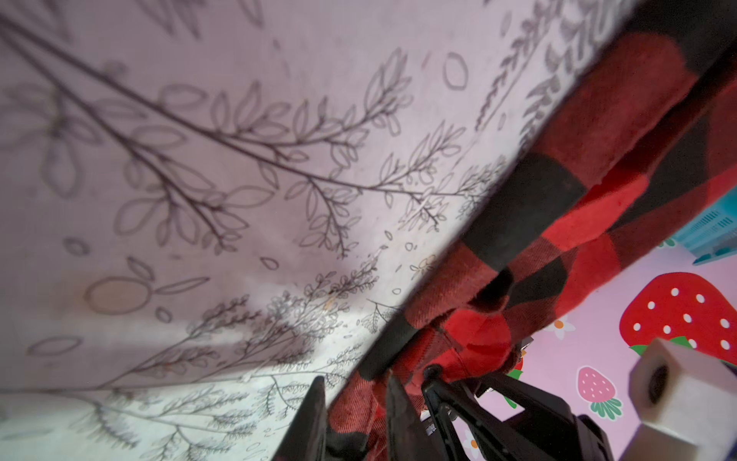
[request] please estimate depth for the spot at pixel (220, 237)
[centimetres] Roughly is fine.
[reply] 5 centimetres
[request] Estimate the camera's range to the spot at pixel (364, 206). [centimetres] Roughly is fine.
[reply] 7 centimetres
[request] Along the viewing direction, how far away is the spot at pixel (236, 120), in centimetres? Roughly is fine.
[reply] 4 centimetres
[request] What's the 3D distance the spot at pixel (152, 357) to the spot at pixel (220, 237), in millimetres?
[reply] 34 millimetres
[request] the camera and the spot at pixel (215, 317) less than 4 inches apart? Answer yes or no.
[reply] Yes
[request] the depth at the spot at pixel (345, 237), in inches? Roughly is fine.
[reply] 3 inches
